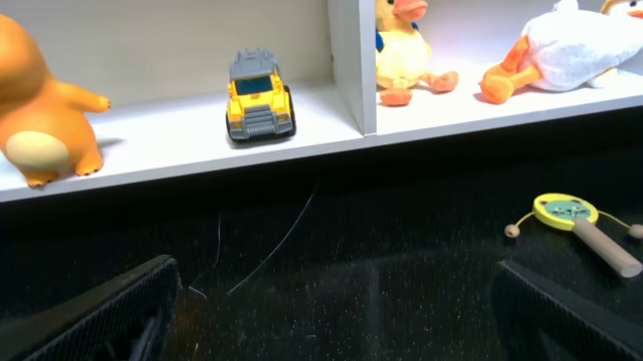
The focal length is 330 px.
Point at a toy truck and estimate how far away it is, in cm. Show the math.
Location: (259, 116)
Edge pixels: (251, 51), (262, 137)
Span in the image = √((262 − 251)² + (137 − 51)²) = 87 px
Real span ≈ 7.9 cm
Depth = focal length × real span ÷ span in the image = 330 × 7.9 ÷ 87 = 30.0 cm
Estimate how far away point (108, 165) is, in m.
0.31
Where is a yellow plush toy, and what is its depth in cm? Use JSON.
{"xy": [403, 51], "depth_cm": 34.9}
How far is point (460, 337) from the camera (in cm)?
23.1
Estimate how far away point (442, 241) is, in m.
0.31
